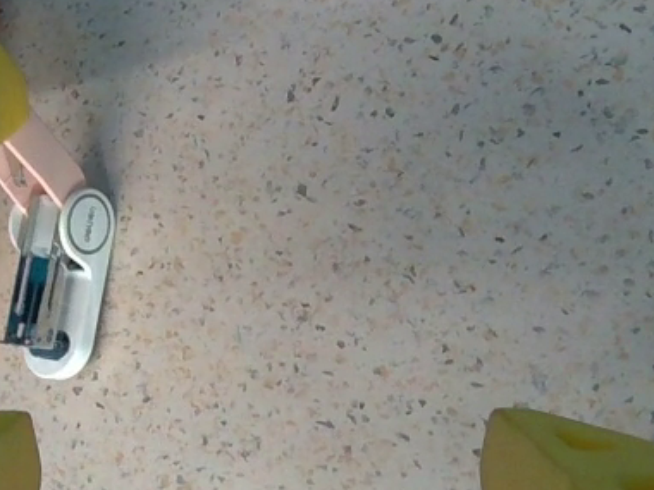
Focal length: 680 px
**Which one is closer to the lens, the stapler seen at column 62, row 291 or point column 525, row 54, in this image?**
point column 525, row 54

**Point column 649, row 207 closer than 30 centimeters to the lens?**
Yes.

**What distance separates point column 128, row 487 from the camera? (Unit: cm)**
22.2

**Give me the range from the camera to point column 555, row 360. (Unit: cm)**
17.2

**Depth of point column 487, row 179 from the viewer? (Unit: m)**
0.183

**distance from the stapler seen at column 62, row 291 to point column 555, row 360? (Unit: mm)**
154

